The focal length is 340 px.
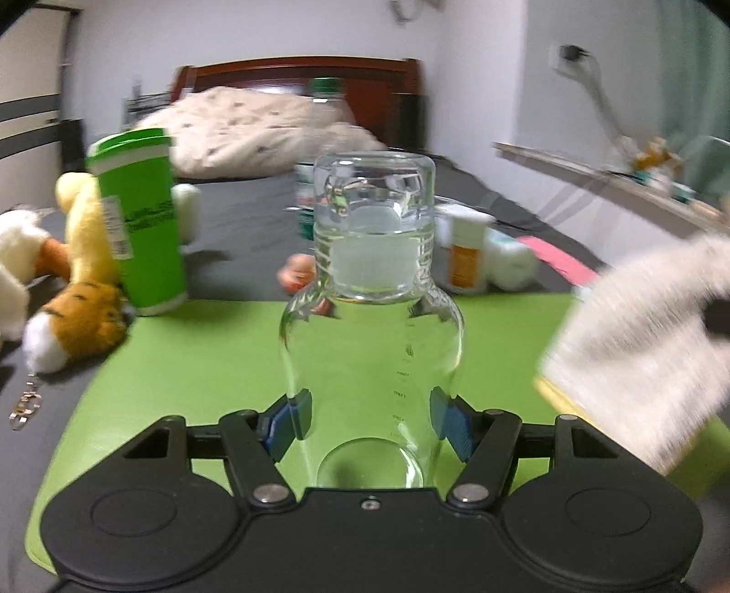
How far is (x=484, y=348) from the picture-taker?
0.27 m

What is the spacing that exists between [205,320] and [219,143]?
32.65 inches

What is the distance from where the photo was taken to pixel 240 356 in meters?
0.25

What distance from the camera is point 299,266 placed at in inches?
12.60

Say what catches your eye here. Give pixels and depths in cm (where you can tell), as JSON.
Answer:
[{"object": "clear glass bottle", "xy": [370, 319]}, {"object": "green mat", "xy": [191, 364], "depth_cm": 22.9}]

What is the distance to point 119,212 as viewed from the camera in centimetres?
21.6

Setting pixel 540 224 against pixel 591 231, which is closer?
pixel 591 231

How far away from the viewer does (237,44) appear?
1.42 m

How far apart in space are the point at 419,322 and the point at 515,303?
0.926 feet

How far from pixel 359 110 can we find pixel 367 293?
1966 millimetres

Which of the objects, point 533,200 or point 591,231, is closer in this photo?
point 591,231

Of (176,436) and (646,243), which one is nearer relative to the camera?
(176,436)

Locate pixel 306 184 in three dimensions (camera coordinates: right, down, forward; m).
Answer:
(-0.073, -0.142, 0.348)

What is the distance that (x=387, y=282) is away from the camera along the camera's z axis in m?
0.08

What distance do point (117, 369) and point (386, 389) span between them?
0.24 m

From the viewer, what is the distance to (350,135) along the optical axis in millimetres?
1030

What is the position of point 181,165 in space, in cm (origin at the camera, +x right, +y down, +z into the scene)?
(-56.4, -43.3, 81.1)

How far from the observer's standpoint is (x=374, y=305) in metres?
0.09
